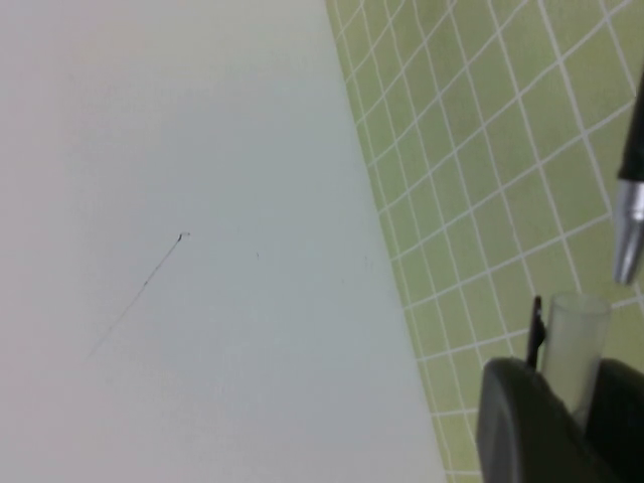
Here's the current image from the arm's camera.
1. Any idea how far pixel (49, 272) is from pixel (146, 396)? In mm, please. Leave out the unit.
121
2. i need the depth for pixel (49, 272)
In mm, please. Leave out the unit.
473
3. How far away from the viewer does pixel (431, 453) sit? In mm, please. Leave out the unit.
552
4. How far away from the viewer does pixel (104, 302) sit? In mm, please. Leave out the unit.
482
5. In the actual world, pixel (431, 453) is how far from pixel (328, 348)? In mm, please. Leave out the unit.
134
